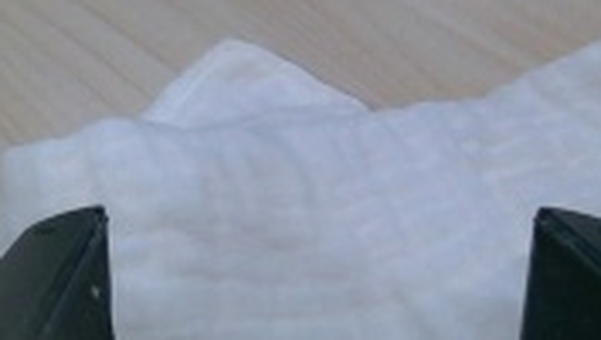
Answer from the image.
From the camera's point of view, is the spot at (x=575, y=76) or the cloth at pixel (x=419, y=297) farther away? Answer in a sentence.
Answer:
Depth comparison of the cloth at pixel (x=419, y=297) and the spot at (x=575, y=76): the farther is the spot at (x=575, y=76).
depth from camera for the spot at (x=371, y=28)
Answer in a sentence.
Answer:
Seen from the camera, the spot at (x=371, y=28) lies at a depth of 223 millimetres.
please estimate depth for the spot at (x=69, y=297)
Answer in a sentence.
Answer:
Measured from the camera, the spot at (x=69, y=297) is 76 millimetres away.
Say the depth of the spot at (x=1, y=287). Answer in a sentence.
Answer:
The estimated depth of the spot at (x=1, y=287) from the camera is 75 millimetres.
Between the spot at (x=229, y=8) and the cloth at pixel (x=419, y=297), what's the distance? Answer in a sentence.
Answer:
A straight line from the spot at (x=229, y=8) to the cloth at pixel (x=419, y=297) would be 134 millimetres long.
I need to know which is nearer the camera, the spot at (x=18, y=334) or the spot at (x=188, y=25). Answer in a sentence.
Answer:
In the comparison between the spot at (x=18, y=334) and the spot at (x=188, y=25), the closer to the camera is the spot at (x=18, y=334).
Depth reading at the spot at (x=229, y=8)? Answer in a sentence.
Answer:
The range from the camera to the spot at (x=229, y=8) is 234 millimetres.
